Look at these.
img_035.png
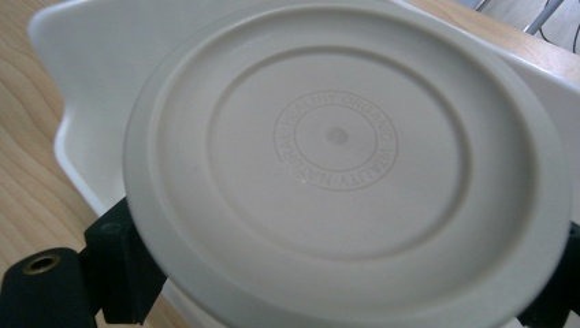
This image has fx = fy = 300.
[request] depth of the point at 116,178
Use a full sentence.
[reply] The camera sees the point at 116,178 at a depth of 16.3 cm.
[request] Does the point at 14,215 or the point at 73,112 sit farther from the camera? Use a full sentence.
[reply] In this photo, of the point at 14,215 and the point at 73,112, the more distant one is the point at 14,215.
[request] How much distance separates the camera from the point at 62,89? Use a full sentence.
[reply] In camera coordinates, the point at 62,89 has a depth of 12.1 cm.
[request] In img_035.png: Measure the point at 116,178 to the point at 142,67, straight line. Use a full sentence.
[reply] In the real scene, the point at 116,178 and the point at 142,67 are separated by 6.2 cm, point to point.
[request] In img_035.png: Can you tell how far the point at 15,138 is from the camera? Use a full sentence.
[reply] The point at 15,138 sits 18.3 cm from the camera.
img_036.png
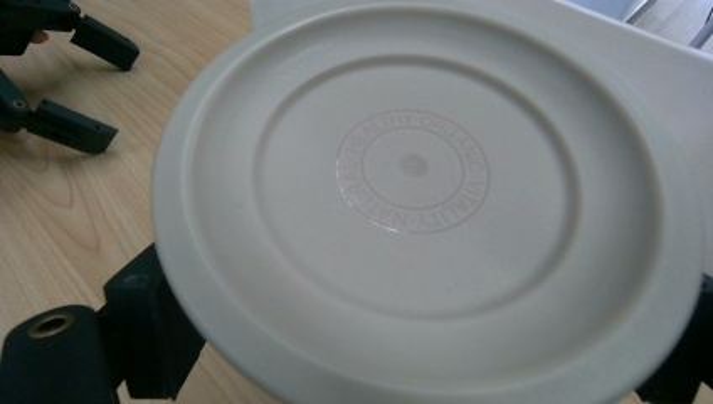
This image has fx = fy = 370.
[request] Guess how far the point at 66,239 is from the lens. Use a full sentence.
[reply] The depth of the point at 66,239 is 20.0 cm.
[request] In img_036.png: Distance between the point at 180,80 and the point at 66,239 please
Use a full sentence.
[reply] As the crow flies, the point at 180,80 to the point at 66,239 is 15.2 cm.
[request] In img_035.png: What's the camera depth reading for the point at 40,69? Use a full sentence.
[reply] From the lens, the point at 40,69 is about 21.7 cm away.
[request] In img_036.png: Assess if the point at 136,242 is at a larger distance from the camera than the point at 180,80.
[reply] No
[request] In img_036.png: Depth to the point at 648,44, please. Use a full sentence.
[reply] In camera coordinates, the point at 648,44 has a depth of 18.3 cm.
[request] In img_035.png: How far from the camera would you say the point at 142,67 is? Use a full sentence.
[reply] From the look of it, the point at 142,67 is 14.6 cm from the camera.
